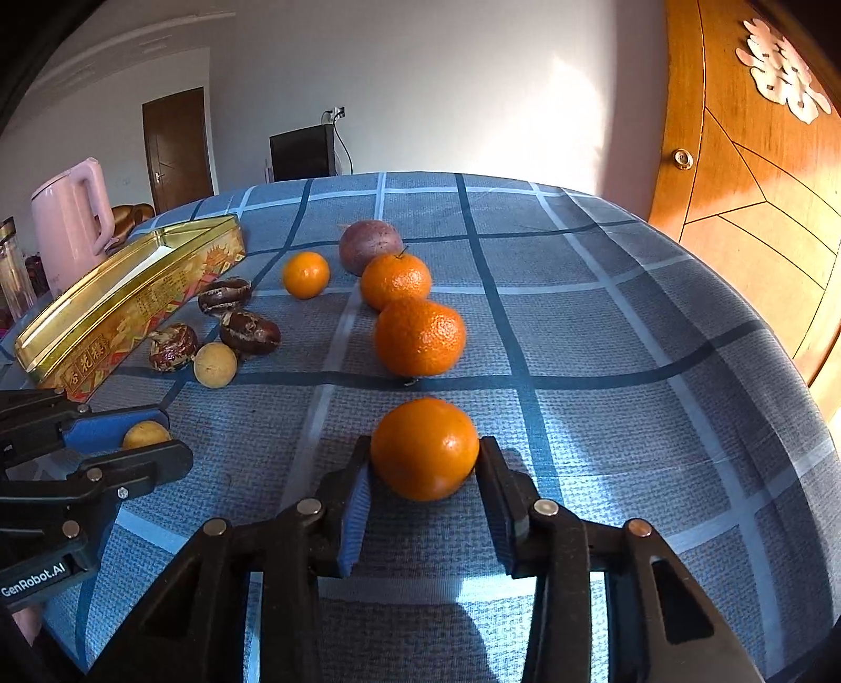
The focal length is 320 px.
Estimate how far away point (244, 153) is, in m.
2.354
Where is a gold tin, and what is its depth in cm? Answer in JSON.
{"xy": [205, 245], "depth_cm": 25.4}
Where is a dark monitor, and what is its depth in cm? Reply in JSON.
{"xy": [305, 153], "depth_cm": 157.2}
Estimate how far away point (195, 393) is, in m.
0.156
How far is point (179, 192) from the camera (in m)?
2.813
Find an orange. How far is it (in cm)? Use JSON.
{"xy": [424, 446], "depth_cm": 9.6}
